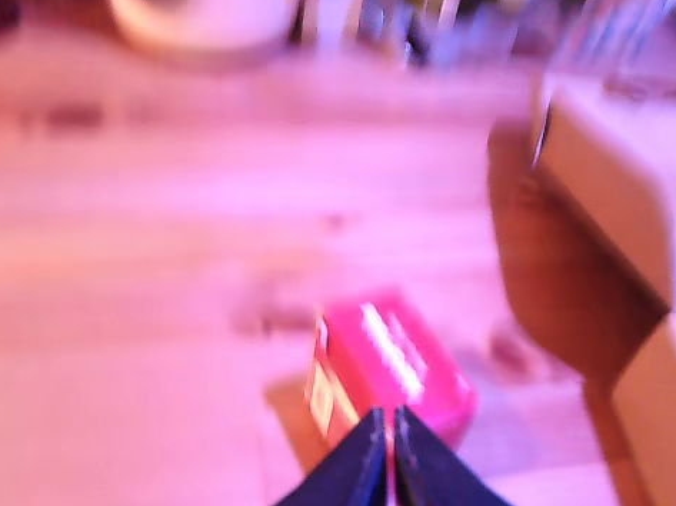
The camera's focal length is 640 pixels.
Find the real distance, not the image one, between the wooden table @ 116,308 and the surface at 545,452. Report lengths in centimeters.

23.4 cm.

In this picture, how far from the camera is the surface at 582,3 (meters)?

0.570 m.

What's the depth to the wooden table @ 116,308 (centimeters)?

34.7 cm.

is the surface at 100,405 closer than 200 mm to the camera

No.

